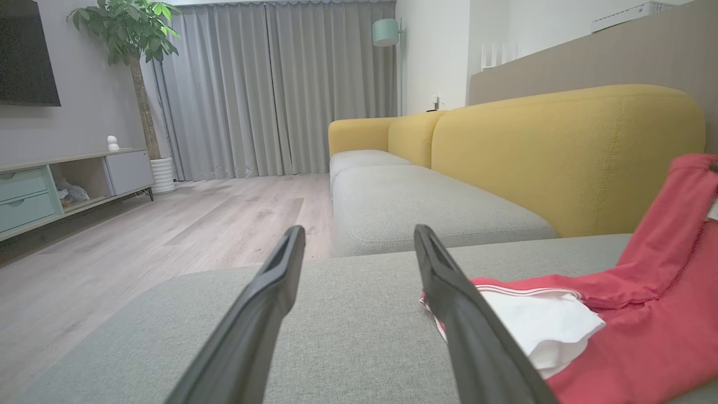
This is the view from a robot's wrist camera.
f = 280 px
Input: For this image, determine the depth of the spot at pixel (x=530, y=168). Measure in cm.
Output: Maybe 85 cm.
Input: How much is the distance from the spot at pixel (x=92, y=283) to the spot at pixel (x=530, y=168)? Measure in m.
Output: approx 1.82 m
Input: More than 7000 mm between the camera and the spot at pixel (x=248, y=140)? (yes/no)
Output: No.
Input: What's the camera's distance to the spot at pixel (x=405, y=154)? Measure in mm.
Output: 2204 mm or so.
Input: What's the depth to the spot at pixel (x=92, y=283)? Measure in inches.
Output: Roughly 46 in from the viewpoint.
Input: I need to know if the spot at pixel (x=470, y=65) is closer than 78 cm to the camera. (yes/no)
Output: No.
